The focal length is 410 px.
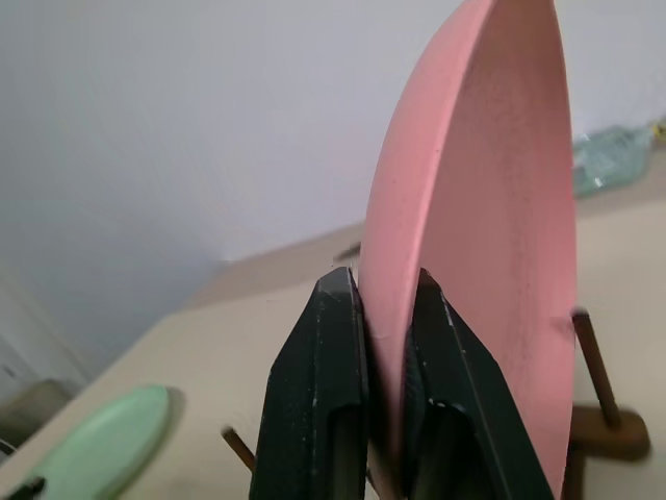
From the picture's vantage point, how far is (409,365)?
64 mm

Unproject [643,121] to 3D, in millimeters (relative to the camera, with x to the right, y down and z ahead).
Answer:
(395, -160, 507)

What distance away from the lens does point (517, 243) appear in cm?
19.2

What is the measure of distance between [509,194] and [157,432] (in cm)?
45.9

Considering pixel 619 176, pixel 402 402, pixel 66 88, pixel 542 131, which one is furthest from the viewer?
pixel 66 88

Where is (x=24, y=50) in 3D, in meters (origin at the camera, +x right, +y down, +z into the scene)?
(-0.615, -0.404, 0.825)

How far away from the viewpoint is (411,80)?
0.085 metres

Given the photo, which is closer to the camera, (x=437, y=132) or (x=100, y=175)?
(x=437, y=132)

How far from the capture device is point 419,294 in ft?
0.241

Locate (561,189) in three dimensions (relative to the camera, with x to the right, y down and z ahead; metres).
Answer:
(0.116, -0.030, 0.201)

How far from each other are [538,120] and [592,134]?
43.2cm

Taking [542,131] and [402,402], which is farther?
[542,131]

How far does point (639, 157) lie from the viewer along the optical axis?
438 millimetres

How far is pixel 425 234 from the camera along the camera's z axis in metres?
0.067

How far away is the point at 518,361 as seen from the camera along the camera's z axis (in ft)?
0.614

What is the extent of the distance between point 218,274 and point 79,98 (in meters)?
0.460

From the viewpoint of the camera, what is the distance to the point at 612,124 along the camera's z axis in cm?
52.3

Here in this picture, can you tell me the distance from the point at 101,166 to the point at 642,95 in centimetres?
96.6

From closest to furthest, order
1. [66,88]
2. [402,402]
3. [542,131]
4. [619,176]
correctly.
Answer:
[402,402]
[542,131]
[619,176]
[66,88]

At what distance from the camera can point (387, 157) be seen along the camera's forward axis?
0.079 m

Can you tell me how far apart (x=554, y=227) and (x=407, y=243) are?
0.171 metres

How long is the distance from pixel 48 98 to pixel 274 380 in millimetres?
1037

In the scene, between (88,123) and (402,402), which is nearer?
(402,402)
